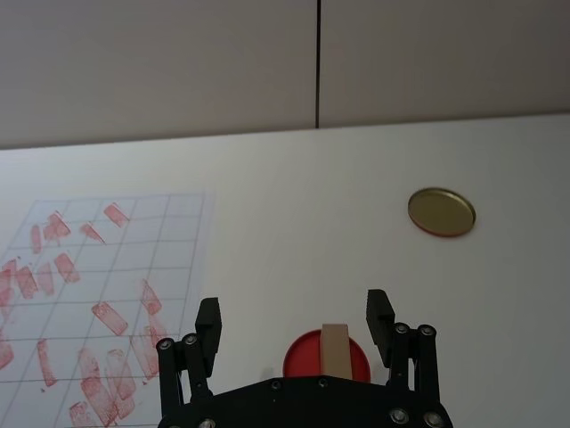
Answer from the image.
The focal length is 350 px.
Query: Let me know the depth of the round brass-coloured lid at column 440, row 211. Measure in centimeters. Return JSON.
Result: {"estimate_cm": 36.6}
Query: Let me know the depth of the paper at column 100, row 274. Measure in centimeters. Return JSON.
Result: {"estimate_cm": 33.3}
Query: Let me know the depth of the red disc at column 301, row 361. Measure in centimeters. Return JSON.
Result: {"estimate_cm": 26.9}
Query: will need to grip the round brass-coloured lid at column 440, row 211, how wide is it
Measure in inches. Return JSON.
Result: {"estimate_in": 2.6}
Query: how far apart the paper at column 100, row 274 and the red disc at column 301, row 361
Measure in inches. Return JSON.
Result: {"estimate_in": 8.1}
